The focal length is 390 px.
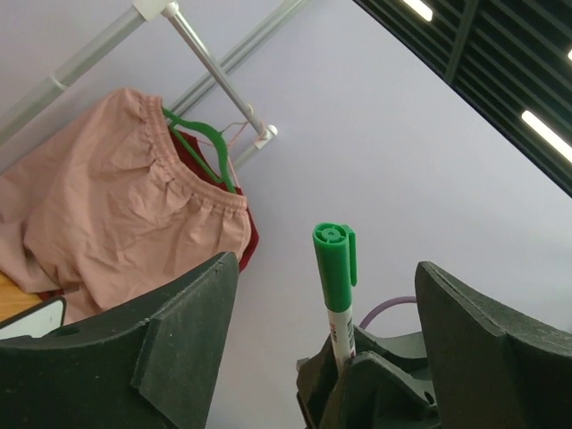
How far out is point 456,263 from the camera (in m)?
0.800

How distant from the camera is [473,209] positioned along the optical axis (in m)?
0.806

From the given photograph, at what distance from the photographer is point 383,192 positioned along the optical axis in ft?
2.825

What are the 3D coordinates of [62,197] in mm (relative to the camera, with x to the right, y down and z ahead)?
(-410, -32, 755)

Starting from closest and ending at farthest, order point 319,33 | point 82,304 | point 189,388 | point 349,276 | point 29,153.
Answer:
1. point 189,388
2. point 349,276
3. point 82,304
4. point 29,153
5. point 319,33

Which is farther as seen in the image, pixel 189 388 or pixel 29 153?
pixel 29 153

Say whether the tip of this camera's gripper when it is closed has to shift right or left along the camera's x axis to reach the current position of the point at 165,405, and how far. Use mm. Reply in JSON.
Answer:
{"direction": "left", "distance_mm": 42}

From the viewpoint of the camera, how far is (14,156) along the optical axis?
830 millimetres

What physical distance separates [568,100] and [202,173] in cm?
224.9

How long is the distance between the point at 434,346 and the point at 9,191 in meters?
0.918

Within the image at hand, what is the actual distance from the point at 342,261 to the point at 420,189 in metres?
0.769

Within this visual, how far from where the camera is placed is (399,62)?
0.898 metres

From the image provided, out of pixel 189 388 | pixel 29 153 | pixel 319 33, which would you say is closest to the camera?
pixel 189 388

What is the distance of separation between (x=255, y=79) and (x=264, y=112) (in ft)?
0.299

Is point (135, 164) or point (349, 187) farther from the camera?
point (349, 187)

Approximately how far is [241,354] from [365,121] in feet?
1.995

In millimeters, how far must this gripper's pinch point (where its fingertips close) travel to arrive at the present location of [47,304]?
440

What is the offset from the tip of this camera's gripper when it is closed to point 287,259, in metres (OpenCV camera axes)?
(-0.010, 0.084, 0.746)

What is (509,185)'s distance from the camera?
2.601 ft

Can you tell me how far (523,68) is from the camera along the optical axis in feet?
7.173

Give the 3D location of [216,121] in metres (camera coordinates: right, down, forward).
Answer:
(-0.171, -0.232, 0.994)

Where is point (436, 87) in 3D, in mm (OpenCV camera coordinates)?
(351, -297, 866)

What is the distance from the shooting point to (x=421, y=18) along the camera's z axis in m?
2.710

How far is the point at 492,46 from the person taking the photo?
2289 millimetres

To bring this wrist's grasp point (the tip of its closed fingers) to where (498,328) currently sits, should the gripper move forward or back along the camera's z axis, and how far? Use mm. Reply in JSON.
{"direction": "back", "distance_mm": 72}

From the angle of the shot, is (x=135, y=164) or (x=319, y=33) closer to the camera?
(x=135, y=164)

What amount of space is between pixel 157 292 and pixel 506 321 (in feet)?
0.280
